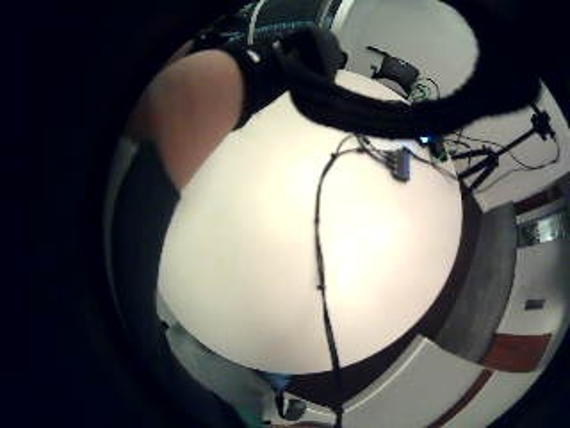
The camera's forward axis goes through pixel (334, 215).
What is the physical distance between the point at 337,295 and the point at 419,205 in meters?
0.27

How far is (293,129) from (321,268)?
0.32 metres

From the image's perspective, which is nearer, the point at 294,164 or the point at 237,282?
the point at 237,282

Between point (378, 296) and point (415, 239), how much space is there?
0.15m

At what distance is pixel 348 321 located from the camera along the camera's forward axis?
220mm

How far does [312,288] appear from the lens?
0.22 metres

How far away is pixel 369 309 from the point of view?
0.23m

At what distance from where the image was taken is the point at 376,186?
0.31 meters

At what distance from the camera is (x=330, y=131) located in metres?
0.32

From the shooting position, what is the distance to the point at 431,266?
276mm

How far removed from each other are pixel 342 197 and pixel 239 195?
206 mm

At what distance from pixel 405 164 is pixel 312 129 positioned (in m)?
0.24

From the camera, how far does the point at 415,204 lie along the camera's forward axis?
0.31 metres

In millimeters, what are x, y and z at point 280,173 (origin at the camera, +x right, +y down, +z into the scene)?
(-107, -84, 272)

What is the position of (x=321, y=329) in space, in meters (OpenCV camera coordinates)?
(-0.022, 0.197, 0.203)

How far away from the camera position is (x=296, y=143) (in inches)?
11.69

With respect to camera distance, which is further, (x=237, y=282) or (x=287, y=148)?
(x=287, y=148)

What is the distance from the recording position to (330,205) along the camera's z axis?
0.28m

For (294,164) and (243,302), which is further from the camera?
(294,164)

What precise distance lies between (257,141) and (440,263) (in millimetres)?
526

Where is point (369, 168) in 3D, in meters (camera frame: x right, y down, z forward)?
(0.081, -0.108, 0.317)
